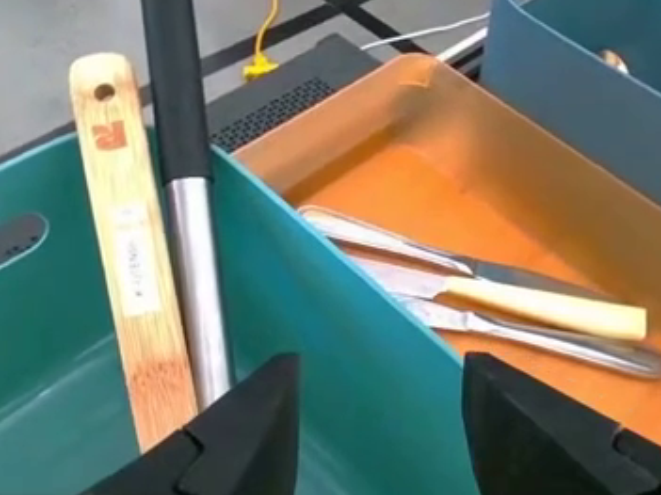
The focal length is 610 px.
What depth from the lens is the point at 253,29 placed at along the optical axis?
6.494ft

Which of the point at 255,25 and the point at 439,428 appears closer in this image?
the point at 439,428

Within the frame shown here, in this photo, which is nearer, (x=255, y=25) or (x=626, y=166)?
(x=626, y=166)

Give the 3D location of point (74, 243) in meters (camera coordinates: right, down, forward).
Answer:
(-0.111, -0.001, 0.263)

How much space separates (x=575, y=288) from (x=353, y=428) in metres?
0.167

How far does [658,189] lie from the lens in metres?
0.314

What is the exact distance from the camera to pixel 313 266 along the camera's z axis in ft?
0.740

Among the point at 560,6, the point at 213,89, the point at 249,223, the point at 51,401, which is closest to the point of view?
the point at 249,223

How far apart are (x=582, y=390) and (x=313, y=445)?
0.491 feet

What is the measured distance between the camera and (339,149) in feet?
1.256

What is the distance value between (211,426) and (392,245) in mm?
294

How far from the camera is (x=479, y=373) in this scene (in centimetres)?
9.6

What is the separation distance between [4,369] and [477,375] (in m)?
0.248

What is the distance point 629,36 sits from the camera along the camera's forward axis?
0.458 meters

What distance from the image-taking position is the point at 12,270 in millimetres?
248

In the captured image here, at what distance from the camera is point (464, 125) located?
38.7cm

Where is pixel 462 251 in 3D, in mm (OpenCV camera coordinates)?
(80, 3, 373)

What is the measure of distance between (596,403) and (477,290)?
0.283ft

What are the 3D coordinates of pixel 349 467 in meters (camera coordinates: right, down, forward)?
(0.009, 0.101, 0.275)

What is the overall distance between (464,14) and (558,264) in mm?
1957

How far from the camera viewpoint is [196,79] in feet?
0.772

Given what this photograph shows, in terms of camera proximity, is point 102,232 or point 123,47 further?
point 123,47

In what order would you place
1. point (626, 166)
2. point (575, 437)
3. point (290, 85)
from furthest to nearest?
point (290, 85) > point (626, 166) > point (575, 437)
